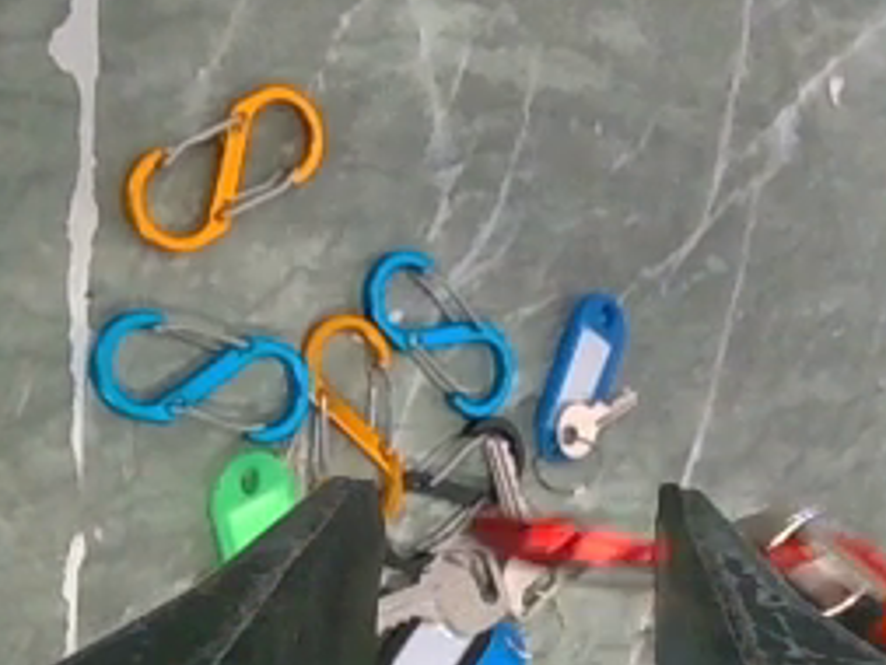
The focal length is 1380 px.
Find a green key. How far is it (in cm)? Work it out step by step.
Position in the image: (260, 484)
Edge pixels: (214, 523), (285, 465)
Size in the image = sqrt((285 - 214)^2 + (523 - 465)^2) = 92 px
Actual size: about 2.0 cm
Depth = focal length * actual size / size in the image = 1380 * 2.0 / 92 = 30.0 cm
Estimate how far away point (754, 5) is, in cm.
42.9
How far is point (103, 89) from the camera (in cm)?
28.0
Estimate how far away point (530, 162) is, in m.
0.364
